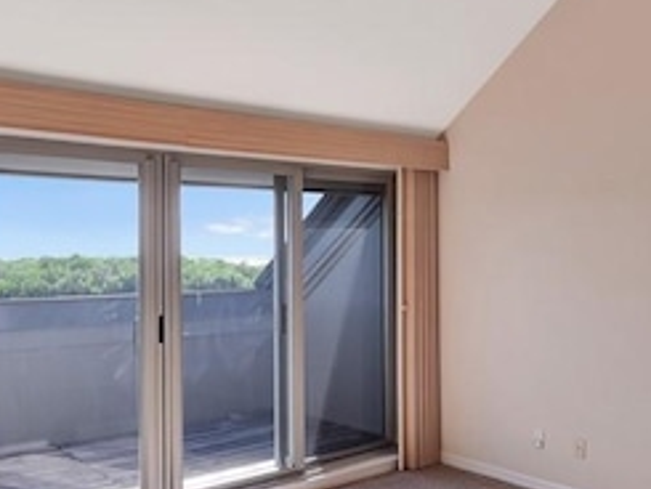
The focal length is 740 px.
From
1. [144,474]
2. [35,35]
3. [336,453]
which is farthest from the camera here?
[336,453]

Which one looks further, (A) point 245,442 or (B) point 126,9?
(A) point 245,442

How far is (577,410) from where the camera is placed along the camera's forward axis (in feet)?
13.7

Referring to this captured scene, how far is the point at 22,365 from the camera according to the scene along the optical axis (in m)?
3.53

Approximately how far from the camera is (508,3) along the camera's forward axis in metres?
4.18

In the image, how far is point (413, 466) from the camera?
15.8 ft

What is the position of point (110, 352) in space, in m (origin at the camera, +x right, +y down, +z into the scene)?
(-1.11, 0.57, 3.80)

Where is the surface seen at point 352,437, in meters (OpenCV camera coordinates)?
(0.18, 1.31, 4.90)

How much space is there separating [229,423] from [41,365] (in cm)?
120

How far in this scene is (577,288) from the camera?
4198mm

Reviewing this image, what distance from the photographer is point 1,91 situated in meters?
3.29

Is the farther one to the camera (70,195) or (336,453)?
(336,453)

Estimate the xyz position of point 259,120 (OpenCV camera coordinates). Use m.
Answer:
(-0.36, -0.65, 4.11)

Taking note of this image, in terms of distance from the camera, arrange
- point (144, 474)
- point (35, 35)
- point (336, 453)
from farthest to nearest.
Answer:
point (336, 453), point (144, 474), point (35, 35)

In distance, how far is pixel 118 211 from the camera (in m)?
3.85

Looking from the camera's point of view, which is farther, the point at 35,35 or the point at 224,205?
the point at 224,205

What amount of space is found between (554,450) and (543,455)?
89mm

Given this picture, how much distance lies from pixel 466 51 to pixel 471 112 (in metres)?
0.56

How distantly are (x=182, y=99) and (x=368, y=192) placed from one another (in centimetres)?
158

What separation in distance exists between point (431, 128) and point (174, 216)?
192 centimetres

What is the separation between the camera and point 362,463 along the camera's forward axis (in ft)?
15.4

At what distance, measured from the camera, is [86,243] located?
3.73m

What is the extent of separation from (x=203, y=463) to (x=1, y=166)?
6.32 feet
